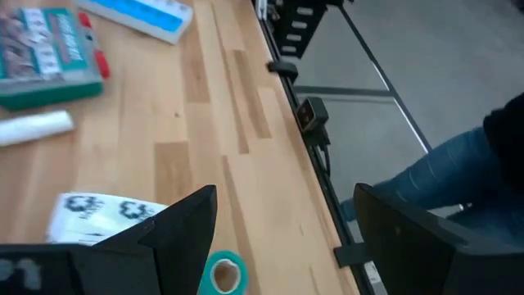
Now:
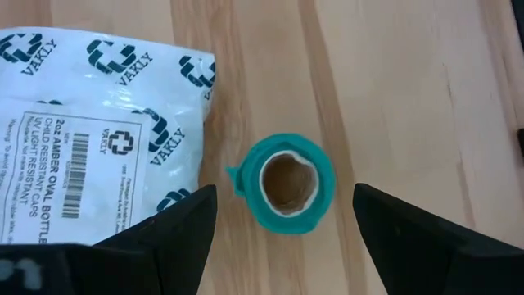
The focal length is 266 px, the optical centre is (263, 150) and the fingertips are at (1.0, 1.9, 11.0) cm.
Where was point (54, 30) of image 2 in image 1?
[99, 195]
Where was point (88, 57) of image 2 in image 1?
[120, 210]
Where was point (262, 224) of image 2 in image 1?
out of view
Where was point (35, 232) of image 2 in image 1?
out of view
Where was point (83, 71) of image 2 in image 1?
[116, 217]
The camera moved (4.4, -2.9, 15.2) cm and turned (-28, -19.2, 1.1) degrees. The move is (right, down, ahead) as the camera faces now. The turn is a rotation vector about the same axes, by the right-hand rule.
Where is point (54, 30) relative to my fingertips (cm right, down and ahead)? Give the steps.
In image 1: (99, 195)
Lens distortion: small
With the camera's turn undone = (99, 195) rotated by (28, 19.2, -1.1) degrees = (202, 65)
Disparity in x = 202 - 54 = 148 px
Pixels from centre = 202 - 263 = -61 px
Depth = (focal length * move right - pixels from centre * move ahead) / disparity = (266 * 4.4 - (-61) * 15.2) / 148 = (1170.4 - (-927.2)) / 148 = 2097.6 / 148 = 14.2 cm
Right of the camera ≈ -11.3 cm
Down from the camera ≈ -6.5 cm
Offset = (right, down, depth) - fingertips = (-11.3, -6.5, 14.2) - (1.0, 1.9, 11.0) = (-12.3, -8.4, 3.2) cm
Would the fingertips close on that exact spot? no
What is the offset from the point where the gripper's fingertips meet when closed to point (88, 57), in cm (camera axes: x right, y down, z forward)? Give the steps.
In image 1: (120, 210)
Lens distortion: small
With the camera's turn undone = (120, 210) rotated by (28, 19.2, -1.1) degrees = (221, 78)
Disparity in x = 221 - 88 = 133 px
Pixels from centre = 221 - 263 = -42 px
Depth = (focal length * move right - pixels from centre * move ahead) / disparity = (266 * 4.4 - (-42) * 15.2) / 133 = (1170.4 - (-638.4)) / 133 = 1808.8 / 133 = 13.6 cm
Right of the camera ≈ -9.1 cm
Down from the camera ≈ -4.8 cm
Offset = (right, down, depth) - fingertips = (-9.1, -4.8, 13.6) - (1.0, 1.9, 11.0) = (-10.1, -6.7, 2.6) cm
Would the fingertips close on that exact spot? no
